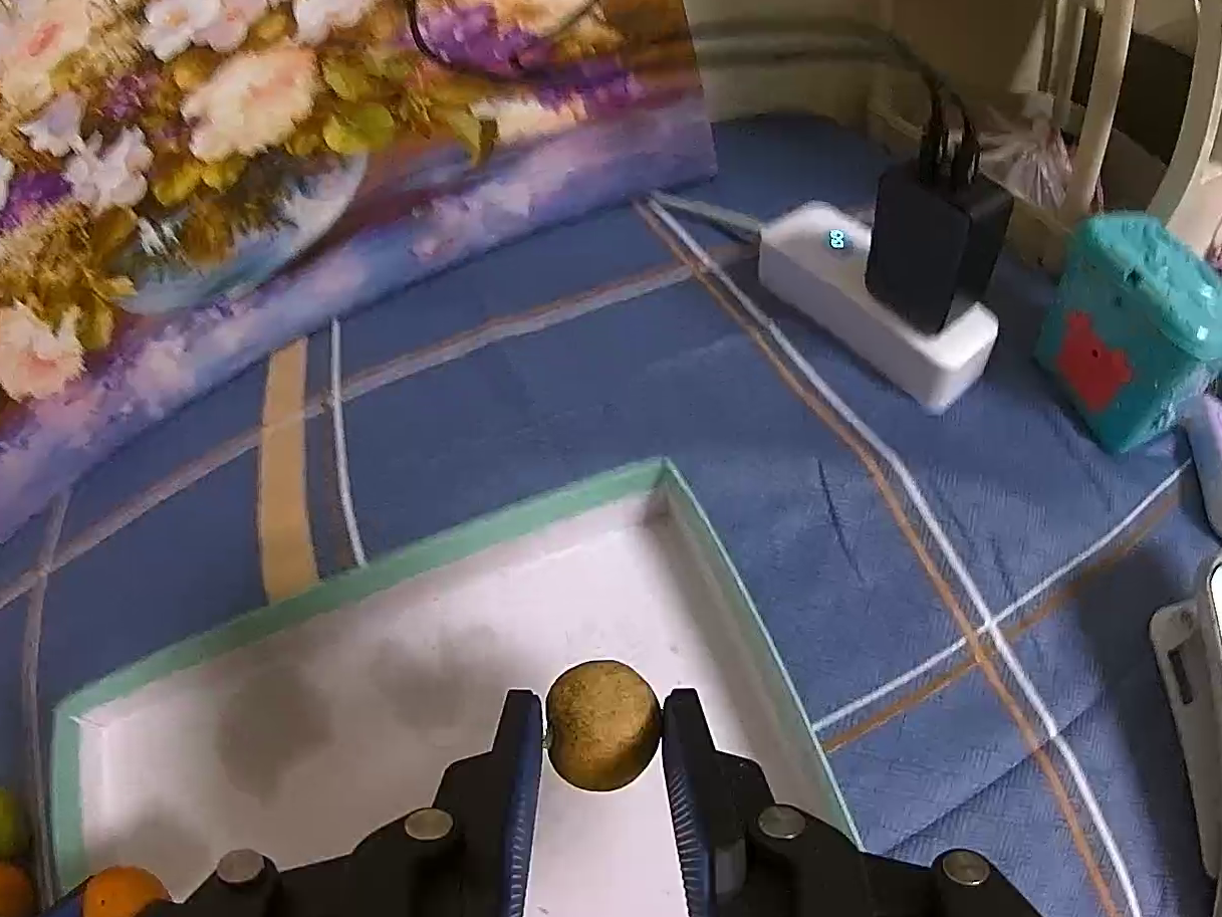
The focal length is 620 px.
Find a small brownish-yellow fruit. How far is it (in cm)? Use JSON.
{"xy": [599, 704], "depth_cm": 11.5}
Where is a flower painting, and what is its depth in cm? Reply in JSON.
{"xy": [176, 110], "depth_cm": 20.1}
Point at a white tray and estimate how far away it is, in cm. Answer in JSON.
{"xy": [282, 731], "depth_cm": 20.6}
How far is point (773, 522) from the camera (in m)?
0.21
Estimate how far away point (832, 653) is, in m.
0.19
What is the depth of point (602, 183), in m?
0.31
